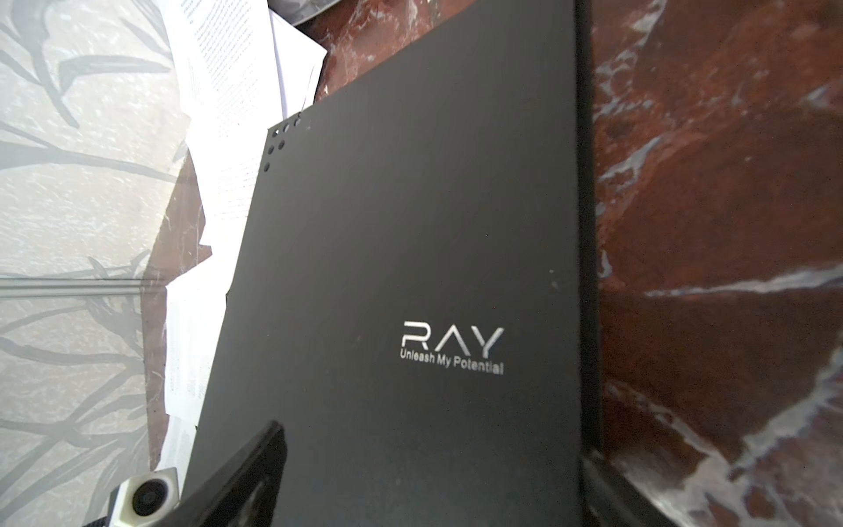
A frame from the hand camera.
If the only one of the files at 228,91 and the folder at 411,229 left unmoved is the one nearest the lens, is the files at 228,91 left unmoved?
no
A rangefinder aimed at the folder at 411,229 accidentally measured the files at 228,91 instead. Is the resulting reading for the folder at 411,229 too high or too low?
too high
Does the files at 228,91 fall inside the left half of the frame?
yes
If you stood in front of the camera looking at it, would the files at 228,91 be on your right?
yes
